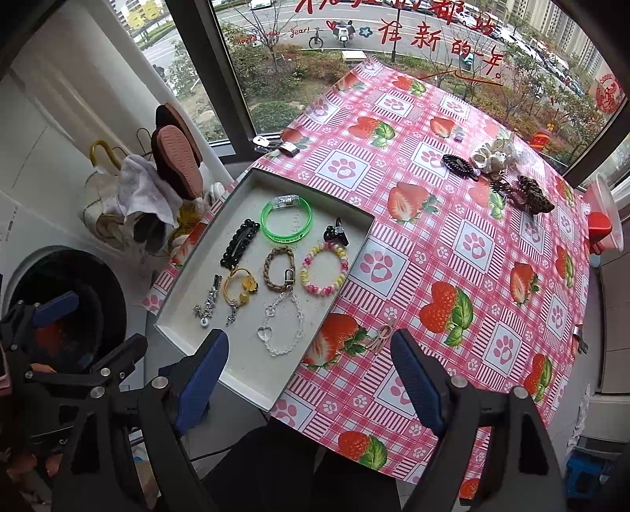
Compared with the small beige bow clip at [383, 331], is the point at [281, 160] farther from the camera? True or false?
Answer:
True.
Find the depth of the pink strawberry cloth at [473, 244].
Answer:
33.1 centimeters.
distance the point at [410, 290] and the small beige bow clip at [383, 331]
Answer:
7.1 centimeters.
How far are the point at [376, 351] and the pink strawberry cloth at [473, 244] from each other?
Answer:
23.6 centimeters.
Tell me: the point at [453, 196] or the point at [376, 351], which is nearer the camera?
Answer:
The point at [376, 351].
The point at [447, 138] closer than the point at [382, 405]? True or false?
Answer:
False.
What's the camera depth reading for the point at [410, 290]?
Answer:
32.3 centimeters.
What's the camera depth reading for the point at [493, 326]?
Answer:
29.2 centimeters.
